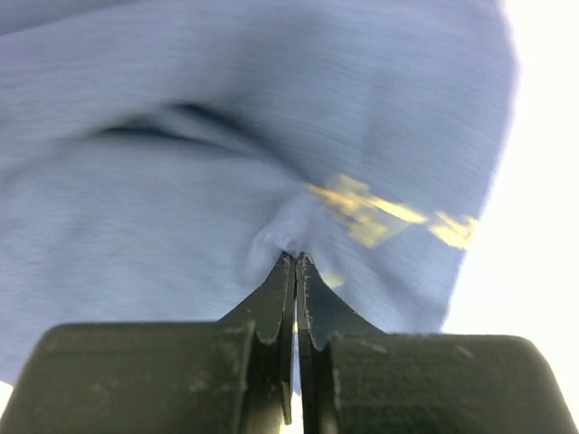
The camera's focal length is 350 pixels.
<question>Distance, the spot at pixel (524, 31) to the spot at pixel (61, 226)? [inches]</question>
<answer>The distance is about 9.7 inches.</answer>
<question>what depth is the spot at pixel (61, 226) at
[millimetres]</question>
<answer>Close to 184 millimetres.</answer>
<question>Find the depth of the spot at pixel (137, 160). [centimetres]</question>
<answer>The depth is 17.3 centimetres.</answer>
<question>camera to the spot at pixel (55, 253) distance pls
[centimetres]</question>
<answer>Estimated at 19.0 centimetres.</answer>
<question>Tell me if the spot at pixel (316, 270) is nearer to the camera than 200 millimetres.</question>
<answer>Yes.</answer>
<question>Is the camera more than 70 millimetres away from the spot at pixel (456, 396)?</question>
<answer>No.</answer>
